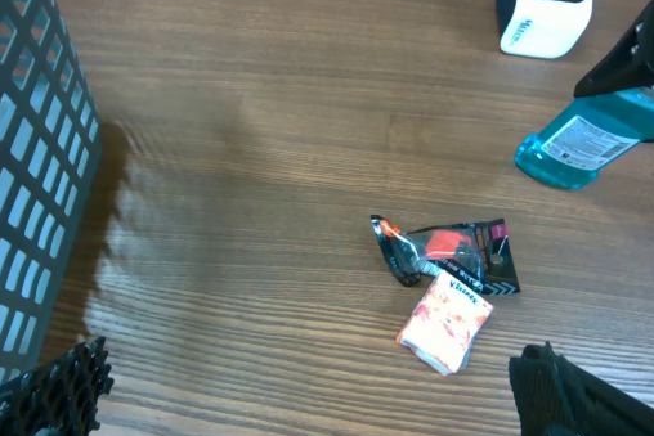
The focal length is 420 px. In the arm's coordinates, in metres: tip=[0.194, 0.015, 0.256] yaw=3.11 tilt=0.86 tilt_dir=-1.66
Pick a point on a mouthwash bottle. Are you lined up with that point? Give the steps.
Mouthwash bottle: at (609, 121)
Going straight down, the gripper lands at: (283, 390)
Gap right in the picture ≈ 0.261 m
Gap up in the picture ≈ 0.208 m
Picture right, in the arm's axes = (cos(yaw), sin(yaw)) = (cos(3.11), sin(3.11)) = (-1.000, 0.032)
Picture up, in the arm's axes = (-sin(yaw), cos(yaw)) = (-0.032, -1.000)
Move = gap right × picture right + gap up × picture up = 0.261 × (-1.000, 0.032) + 0.208 × (-0.032, -1.000) = (-0.268, -0.200) m
Goal = tip + move = (0.194, 0.015) + (-0.268, -0.200) = (-0.074, -0.185) m
Length of the move = √((-0.268)² + (-0.200)²) = 0.334 m
Lined up (within 0.02 m)? 0.334 ≥ 0.02, so no
